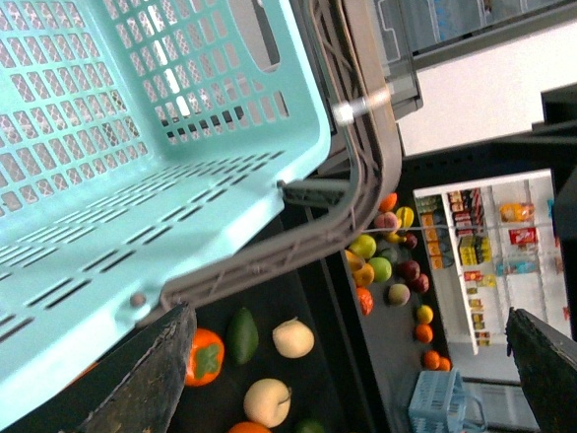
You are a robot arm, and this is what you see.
**From the camera, how far is the teal basket at pixel (118, 140)? A rough figure will do.**
15 in

**Does the teal basket at pixel (118, 140) sit on the left-hand side of the gripper in this picture?**
yes

